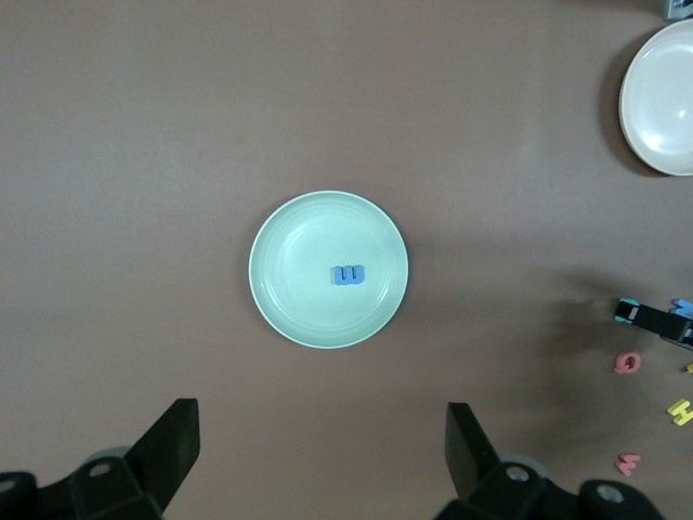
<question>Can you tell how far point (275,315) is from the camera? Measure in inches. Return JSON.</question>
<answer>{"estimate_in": 21.1}</answer>
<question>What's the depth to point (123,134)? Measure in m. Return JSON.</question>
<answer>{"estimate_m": 0.502}</answer>
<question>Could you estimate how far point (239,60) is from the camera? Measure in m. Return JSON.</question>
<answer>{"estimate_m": 0.507}</answer>
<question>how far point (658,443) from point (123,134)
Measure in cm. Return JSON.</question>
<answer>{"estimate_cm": 87.6}</answer>
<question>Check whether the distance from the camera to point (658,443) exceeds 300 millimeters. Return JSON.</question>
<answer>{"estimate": true}</answer>
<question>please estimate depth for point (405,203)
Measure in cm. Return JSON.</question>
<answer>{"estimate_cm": 55.2}</answer>
